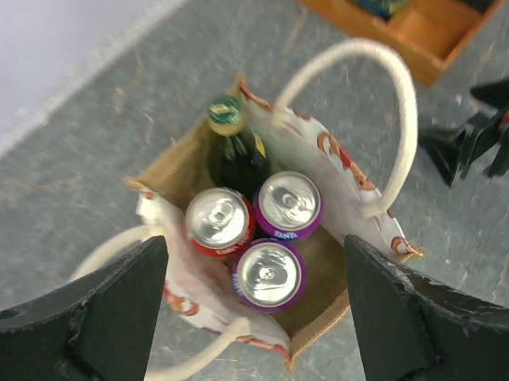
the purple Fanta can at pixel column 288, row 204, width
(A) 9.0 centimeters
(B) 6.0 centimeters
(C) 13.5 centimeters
(B) 6.0 centimeters
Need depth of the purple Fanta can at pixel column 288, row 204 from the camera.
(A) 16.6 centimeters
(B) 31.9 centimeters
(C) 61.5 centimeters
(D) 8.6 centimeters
(B) 31.9 centimeters
